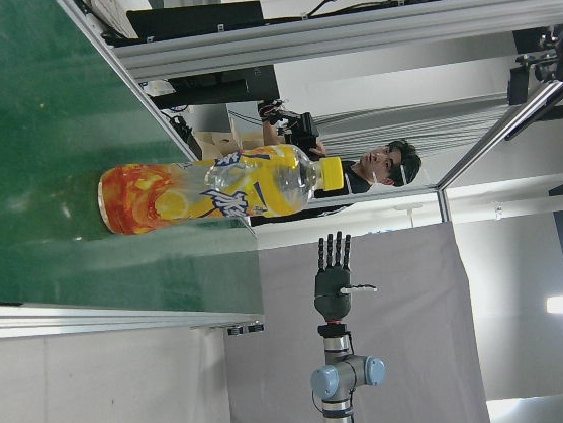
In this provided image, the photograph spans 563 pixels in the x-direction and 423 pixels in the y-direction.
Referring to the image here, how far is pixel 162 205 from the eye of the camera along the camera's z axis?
414 mm

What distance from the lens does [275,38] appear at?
0.69 m

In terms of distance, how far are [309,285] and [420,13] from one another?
1.27 metres

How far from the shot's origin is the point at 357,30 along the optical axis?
686mm

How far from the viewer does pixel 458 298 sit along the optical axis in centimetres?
173.5

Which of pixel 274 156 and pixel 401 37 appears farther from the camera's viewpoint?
pixel 401 37

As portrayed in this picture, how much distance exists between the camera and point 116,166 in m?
0.46

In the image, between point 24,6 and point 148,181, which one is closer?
point 24,6

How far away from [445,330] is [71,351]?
1.38 metres

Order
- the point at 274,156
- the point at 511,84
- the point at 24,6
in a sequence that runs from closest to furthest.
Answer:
the point at 24,6 → the point at 274,156 → the point at 511,84

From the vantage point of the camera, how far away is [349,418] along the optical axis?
1241mm

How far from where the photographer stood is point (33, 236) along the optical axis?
1.013 feet

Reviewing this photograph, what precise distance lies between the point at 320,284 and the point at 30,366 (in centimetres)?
93.1

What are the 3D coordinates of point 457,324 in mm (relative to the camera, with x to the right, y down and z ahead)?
(650, 416, 1717)

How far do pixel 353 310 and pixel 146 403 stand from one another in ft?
3.17

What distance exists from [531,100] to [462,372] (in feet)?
3.47

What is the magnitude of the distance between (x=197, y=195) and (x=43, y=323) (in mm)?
158

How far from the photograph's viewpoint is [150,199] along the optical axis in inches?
16.20

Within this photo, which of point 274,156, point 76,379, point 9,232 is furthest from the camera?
point 76,379

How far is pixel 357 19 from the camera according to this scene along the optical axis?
678 millimetres

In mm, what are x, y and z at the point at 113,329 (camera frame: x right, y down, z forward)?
(-155, 109, 432)

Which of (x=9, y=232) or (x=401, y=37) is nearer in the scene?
(x=9, y=232)

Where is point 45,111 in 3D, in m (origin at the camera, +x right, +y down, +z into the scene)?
(-0.171, -0.072, 0.340)
